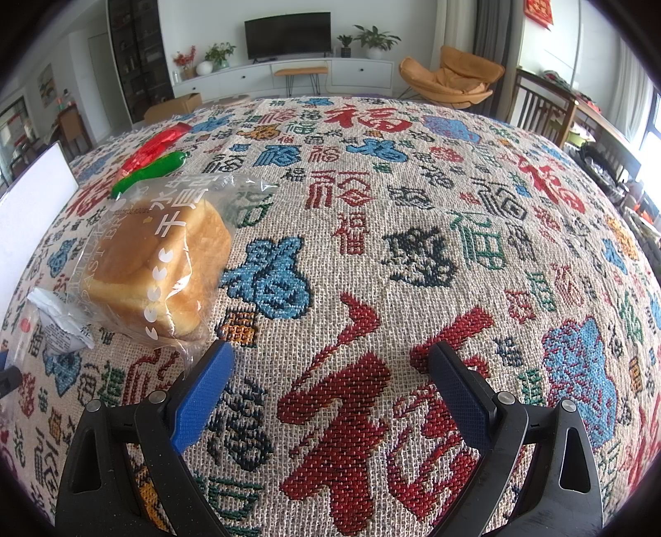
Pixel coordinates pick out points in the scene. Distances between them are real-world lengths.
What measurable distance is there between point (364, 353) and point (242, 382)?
0.06m

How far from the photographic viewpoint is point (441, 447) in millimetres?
85

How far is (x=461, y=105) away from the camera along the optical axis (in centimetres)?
125.0

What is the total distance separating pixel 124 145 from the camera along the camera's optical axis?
0.34 metres

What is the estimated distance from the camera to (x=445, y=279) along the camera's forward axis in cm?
13.9

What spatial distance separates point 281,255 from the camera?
0.503 feet

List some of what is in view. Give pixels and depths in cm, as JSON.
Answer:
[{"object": "bread loaf", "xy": [157, 264], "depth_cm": 8.8}]

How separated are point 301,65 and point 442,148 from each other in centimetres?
249.1

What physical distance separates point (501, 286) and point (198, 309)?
175 mm

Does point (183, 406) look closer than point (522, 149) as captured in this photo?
Yes

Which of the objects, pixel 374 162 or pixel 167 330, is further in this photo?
pixel 374 162

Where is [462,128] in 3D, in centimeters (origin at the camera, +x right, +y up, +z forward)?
(20.5, 22.1, 30.2)

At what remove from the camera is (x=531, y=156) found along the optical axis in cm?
27.1

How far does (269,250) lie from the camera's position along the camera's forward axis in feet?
0.51

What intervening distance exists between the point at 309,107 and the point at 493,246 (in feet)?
1.09

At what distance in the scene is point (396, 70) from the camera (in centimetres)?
184.2

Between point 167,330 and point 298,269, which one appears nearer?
point 167,330

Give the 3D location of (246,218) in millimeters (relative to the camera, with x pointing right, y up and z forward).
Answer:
(-57, 39, 173)
